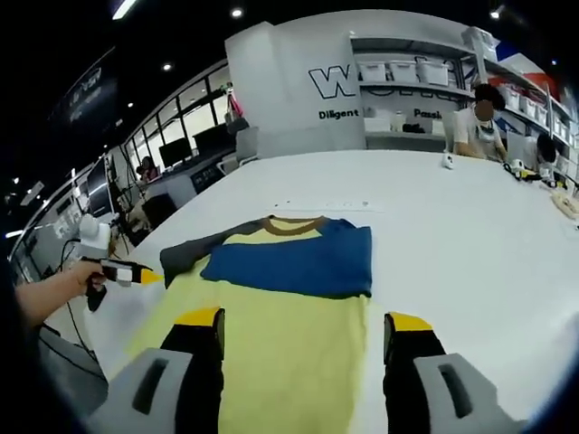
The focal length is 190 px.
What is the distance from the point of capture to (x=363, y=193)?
479 mm

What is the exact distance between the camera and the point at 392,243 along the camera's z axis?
0.30 metres

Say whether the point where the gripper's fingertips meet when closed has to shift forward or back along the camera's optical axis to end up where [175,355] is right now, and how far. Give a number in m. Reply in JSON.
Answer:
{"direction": "back", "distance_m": 0.078}

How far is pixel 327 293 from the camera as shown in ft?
0.79

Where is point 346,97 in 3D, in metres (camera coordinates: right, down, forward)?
(0.594, -1.694, 2.036)

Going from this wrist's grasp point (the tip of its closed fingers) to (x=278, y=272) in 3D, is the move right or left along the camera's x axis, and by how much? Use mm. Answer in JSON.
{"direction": "left", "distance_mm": 47}

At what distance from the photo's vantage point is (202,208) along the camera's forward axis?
24.54 inches

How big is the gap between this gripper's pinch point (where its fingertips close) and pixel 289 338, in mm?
110

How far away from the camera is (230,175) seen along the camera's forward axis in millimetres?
924

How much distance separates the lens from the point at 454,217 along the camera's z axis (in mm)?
318

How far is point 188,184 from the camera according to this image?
191.8cm

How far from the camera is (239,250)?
35.5cm

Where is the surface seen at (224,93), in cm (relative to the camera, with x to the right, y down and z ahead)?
(-144.6, -252.8, 277.2)

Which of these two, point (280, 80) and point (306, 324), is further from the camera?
point (280, 80)

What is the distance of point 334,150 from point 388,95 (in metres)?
1.76

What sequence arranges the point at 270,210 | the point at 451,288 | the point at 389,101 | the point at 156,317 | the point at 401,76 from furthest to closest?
the point at 389,101
the point at 401,76
the point at 270,210
the point at 156,317
the point at 451,288

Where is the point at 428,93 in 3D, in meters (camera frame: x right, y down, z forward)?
(1.679, -1.748, 1.620)

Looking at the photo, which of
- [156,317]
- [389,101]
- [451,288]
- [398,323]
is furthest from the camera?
[389,101]

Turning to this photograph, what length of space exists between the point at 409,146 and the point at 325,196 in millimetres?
2153

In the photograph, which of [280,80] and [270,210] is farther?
[280,80]

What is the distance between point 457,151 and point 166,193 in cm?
314.6

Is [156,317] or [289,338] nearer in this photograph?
[289,338]

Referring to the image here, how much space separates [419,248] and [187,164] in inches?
108.99

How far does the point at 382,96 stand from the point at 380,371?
2.69 m

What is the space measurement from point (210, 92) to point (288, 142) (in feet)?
10.58

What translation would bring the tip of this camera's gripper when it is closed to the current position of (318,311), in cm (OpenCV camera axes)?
(1.2, 5.3, 9.8)

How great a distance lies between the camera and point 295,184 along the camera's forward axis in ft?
2.01
